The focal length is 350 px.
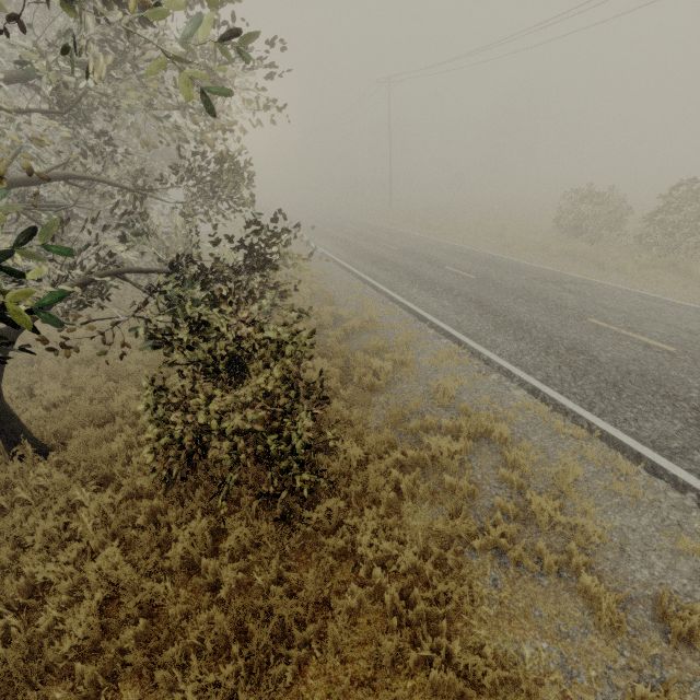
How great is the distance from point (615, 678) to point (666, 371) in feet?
21.4

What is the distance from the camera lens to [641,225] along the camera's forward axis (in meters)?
15.8

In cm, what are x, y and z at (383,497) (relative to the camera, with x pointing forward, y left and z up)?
(558, -53, -235)

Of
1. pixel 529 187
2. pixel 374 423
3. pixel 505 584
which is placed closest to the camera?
pixel 505 584

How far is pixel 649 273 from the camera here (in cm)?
1416

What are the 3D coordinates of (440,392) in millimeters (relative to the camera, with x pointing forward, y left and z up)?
(7352, -1895, -884)

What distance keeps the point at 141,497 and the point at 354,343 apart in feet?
21.4

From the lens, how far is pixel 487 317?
11.0 metres

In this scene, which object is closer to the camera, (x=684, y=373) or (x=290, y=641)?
(x=290, y=641)

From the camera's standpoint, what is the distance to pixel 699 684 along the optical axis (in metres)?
3.42

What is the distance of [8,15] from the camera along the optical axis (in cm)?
255

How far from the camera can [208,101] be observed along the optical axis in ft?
7.59

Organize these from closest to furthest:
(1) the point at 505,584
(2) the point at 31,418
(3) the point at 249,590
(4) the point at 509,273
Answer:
(1) the point at 505,584 → (3) the point at 249,590 → (2) the point at 31,418 → (4) the point at 509,273

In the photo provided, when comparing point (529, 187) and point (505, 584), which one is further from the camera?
point (529, 187)

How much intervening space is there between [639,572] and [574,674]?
1.60 metres

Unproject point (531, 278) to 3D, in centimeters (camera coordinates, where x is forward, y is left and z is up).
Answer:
(1404, -726, 287)

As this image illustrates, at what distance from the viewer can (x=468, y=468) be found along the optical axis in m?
6.02

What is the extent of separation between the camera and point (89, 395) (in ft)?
27.4

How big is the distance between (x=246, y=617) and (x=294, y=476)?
5.56 ft

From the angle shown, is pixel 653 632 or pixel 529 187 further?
pixel 529 187

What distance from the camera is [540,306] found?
1131 centimetres

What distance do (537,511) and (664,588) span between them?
137 centimetres
